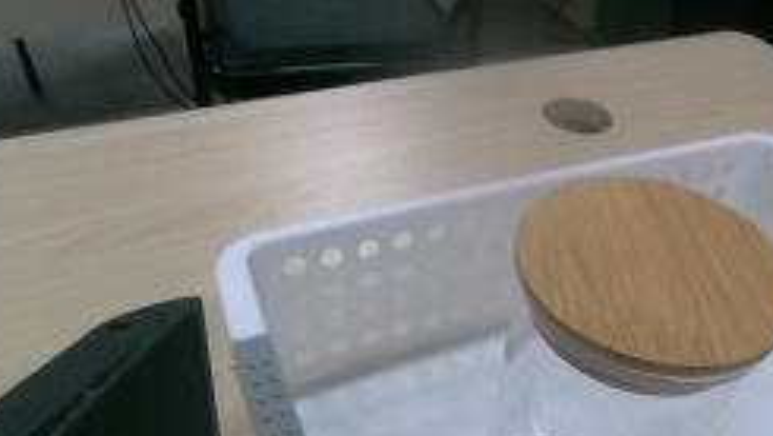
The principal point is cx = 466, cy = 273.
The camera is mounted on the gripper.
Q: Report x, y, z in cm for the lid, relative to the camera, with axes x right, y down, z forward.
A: (4.4, 0.2, 15.8)
